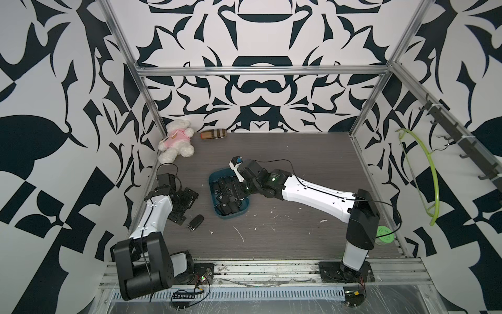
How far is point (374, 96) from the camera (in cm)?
103.6
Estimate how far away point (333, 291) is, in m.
0.72
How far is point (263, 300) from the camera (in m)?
0.70
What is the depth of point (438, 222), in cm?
70.5
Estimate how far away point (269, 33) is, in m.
0.83
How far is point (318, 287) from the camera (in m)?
0.73
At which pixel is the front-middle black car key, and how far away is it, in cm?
(216, 187), 96.2 cm
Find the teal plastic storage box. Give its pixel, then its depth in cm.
(215, 174), 96.7 cm
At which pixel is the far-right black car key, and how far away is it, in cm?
(229, 192), 69.5 cm
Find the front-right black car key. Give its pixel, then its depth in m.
(234, 206), 0.901 m
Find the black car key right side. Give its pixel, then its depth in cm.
(240, 195), 69.7 cm
